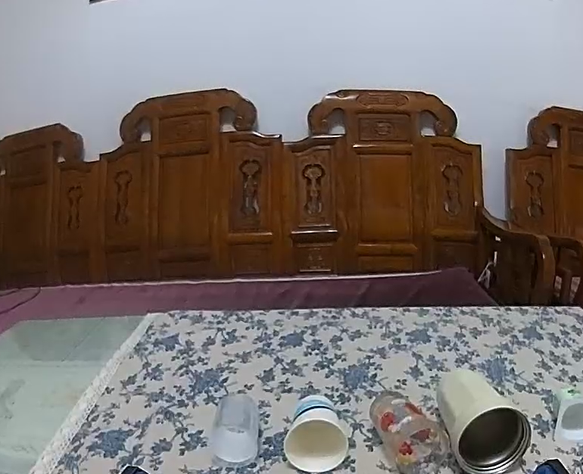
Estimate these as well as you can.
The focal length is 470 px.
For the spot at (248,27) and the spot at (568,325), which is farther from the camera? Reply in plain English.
Probably the spot at (248,27).
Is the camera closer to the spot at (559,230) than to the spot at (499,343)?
no
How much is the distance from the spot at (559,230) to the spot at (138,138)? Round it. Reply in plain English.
Best guess: 1.6 m.
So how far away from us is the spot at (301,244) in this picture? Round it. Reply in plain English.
About 1.6 m from the camera.
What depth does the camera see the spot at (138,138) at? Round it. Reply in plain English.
The camera is 1.7 m from the spot at (138,138).
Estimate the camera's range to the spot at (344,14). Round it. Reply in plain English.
It's roughly 1.6 m from the lens.
